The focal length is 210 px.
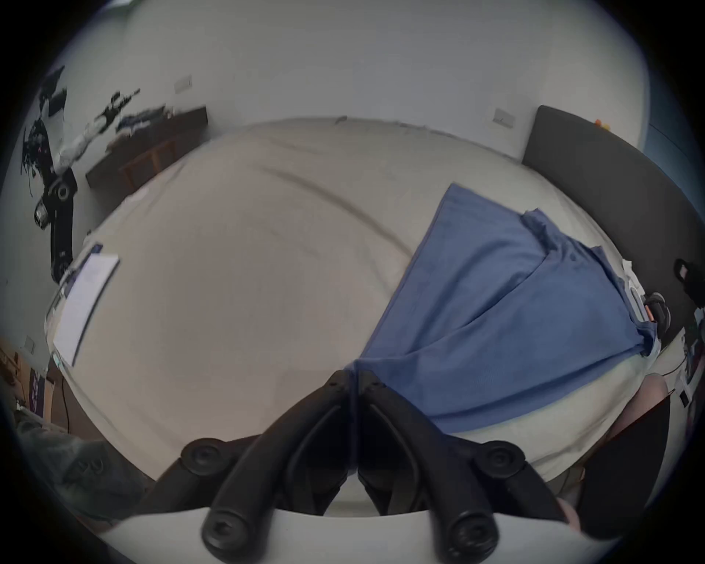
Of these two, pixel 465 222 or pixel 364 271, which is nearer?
pixel 364 271

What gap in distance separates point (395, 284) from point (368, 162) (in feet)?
1.212

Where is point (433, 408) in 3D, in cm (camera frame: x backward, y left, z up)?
(-13.0, -6.0, -9.3)

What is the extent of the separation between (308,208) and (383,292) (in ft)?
0.576

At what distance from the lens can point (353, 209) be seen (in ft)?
0.959

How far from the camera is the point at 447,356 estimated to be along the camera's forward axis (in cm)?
15.3

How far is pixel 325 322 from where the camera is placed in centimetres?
18.0

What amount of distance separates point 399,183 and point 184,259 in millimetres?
382

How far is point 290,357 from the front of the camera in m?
0.160

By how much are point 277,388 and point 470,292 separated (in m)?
0.205

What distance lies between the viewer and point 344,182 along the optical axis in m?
0.354

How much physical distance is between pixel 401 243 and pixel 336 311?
0.397 feet

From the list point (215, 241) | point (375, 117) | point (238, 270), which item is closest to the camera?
point (238, 270)

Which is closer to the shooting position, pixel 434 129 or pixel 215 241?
pixel 215 241

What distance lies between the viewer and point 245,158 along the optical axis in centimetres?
46.8

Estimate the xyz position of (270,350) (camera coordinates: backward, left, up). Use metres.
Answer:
(-0.162, 0.069, -0.057)

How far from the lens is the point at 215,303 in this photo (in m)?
0.185

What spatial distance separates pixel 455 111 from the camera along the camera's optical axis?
897 mm

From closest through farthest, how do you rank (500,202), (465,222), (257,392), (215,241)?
(257,392) < (215,241) < (465,222) < (500,202)

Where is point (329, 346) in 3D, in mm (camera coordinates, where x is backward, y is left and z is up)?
(-167, 19, -52)

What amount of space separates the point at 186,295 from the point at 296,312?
138mm

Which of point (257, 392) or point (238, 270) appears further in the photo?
point (238, 270)

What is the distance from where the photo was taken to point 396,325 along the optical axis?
0.584ft
